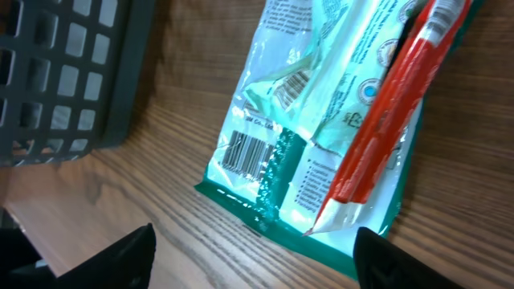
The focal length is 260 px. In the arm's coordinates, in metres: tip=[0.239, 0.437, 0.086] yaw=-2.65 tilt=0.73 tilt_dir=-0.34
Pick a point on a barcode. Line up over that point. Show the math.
Barcode: at (246, 156)
Going straight down, the gripper lands at: (322, 209)
Error right in the picture ≈ -0.055 m
Error up in the picture ≈ 0.034 m
Picture right, in the arm's axes = (cos(yaw), sin(yaw)) = (cos(-2.65), sin(-2.65)) = (-0.882, -0.472)
Picture up, in the arm's axes = (-sin(yaw), cos(yaw)) = (0.472, -0.882)
Move = error right × picture right + error up × picture up = -0.055 × (-0.882, -0.472) + 0.034 × (0.472, -0.882) = (0.065, -0.004) m
New position = tip + move = (0.239, 0.437) + (0.065, -0.004) = (0.304, 0.433) m
Length of the move = √(0.065² + (-0.004)²) = 0.065 m
Lined up before moving (within 0.02 m)? 0.065 ≥ 0.02, so no
